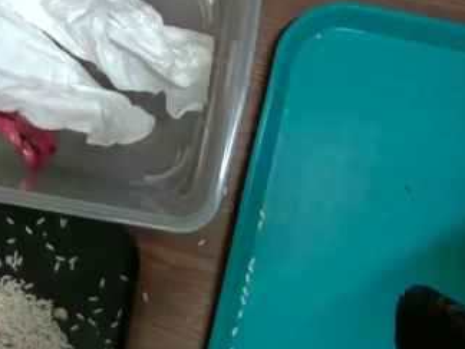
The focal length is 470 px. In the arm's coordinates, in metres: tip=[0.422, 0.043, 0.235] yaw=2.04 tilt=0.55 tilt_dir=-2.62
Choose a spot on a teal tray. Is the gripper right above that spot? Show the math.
Teal tray: at (444, 152)
Where the gripper would land: (182, 233)
Gap right in the picture ≈ 0.181 m
Gap up in the picture ≈ 0.047 m
Picture right, in the arm's axes = (cos(yaw), sin(yaw)) = (cos(2.04), sin(2.04)) = (-0.452, 0.892)
Picture up, in the arm's axes = (-sin(yaw), cos(yaw)) = (-0.892, -0.452)
Move = gap right * picture right + gap up * picture up = 0.181 * (-0.452, 0.892) + 0.047 * (-0.892, -0.452) = (-0.124, 0.140) m
Target = tip + move = (0.422, 0.043) + (-0.124, 0.140) = (0.298, 0.183) m
Distance to move = sqrt((-0.124)^2 + 0.140^2) = 0.187 m
Lined up (within 0.02 m)? 0.187 >= 0.02, so no
